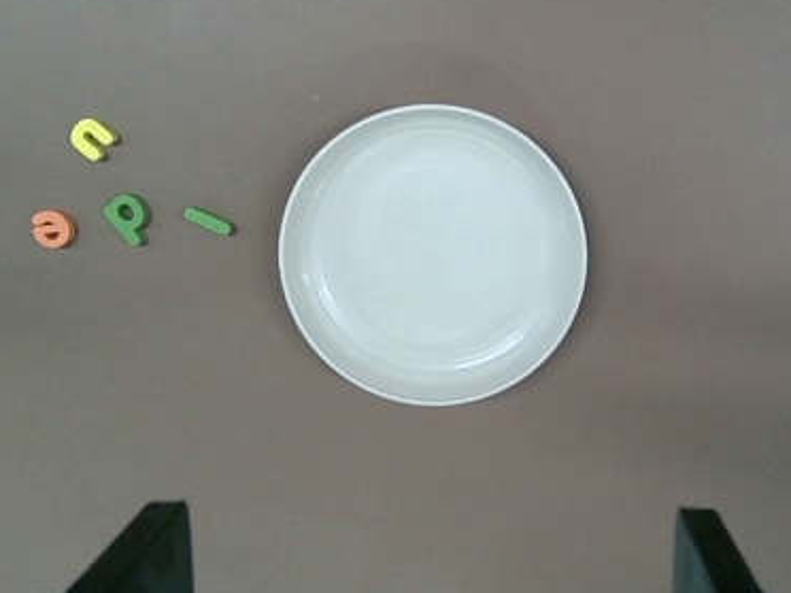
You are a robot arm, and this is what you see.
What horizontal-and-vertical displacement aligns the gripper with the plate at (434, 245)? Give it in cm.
left by 2.5 centimeters; up by 0.2 centimeters
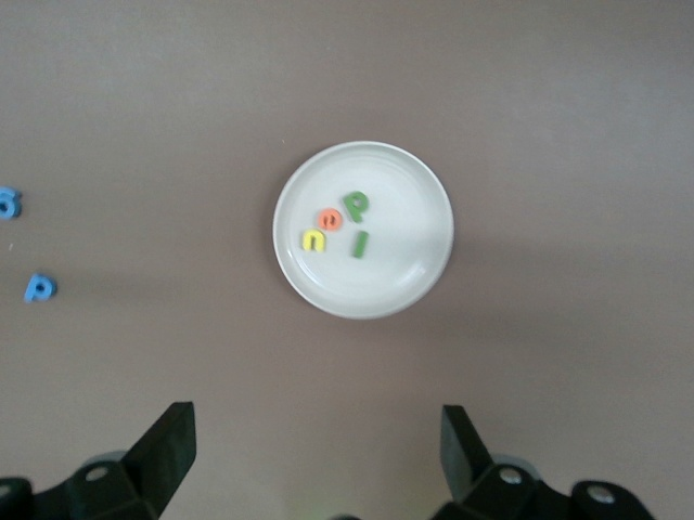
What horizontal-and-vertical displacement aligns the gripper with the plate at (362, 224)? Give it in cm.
right by 2.8 centimeters; up by 6.5 centimeters
